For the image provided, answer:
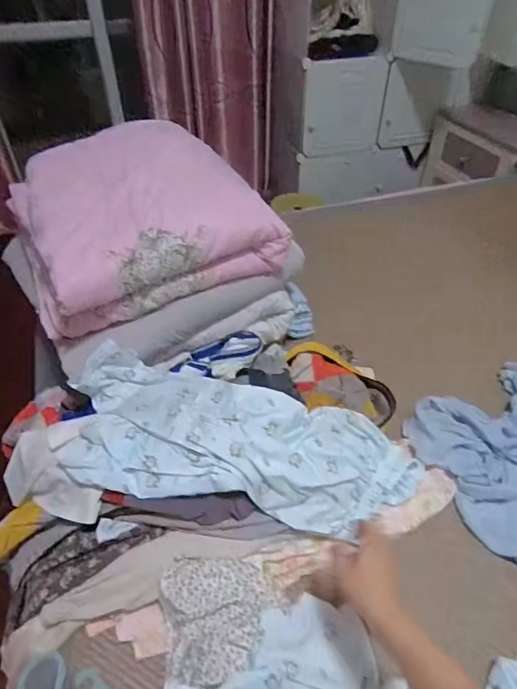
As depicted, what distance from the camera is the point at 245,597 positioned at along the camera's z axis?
0.56m

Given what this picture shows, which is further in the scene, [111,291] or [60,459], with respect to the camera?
[111,291]

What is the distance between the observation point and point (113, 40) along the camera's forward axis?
7.120 ft

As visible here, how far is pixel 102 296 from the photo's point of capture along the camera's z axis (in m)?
0.69

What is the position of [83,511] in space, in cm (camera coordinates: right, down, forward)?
(-23.7, 22.7, 60.1)

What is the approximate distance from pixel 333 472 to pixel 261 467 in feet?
0.37

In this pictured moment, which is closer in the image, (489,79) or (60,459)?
(60,459)

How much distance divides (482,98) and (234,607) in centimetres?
220.5

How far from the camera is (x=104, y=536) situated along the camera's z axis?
1.974 ft

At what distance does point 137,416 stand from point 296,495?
25.9 centimetres

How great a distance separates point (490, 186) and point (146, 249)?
1472mm

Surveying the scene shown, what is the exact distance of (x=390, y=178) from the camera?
2175 mm

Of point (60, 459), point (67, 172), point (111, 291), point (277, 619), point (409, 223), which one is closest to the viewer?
point (277, 619)

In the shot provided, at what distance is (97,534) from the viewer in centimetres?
59.9

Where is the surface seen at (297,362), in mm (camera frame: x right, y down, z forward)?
(69, 32, 781)

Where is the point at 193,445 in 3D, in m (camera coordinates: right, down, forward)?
(-0.089, 0.138, 0.603)

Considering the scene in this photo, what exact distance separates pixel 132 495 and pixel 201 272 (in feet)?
1.25

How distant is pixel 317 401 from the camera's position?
0.69 metres

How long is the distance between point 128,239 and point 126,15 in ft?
6.88

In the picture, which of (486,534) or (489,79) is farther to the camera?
(489,79)

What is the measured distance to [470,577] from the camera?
63.8 cm

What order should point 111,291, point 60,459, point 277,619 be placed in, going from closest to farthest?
point 277,619 < point 60,459 < point 111,291

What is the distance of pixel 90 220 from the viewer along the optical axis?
74.9 centimetres
